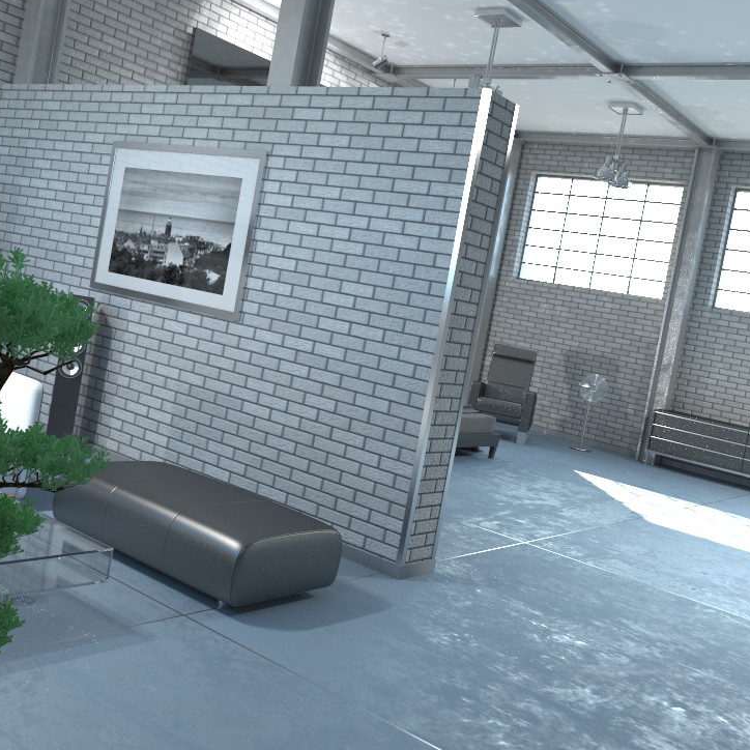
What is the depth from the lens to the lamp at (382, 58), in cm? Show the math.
Edge pixels: (388, 33), (378, 70)
Real size across the line of sight ≈ 38.7 cm
Apparent size = √((388 − 378)² + (70 − 33)²) = 38 px
Focal length ≈ 920 px
Depth = focal length × real size ÷ apparent size = 920 × 38.7 ÷ 38 = 936.9 cm
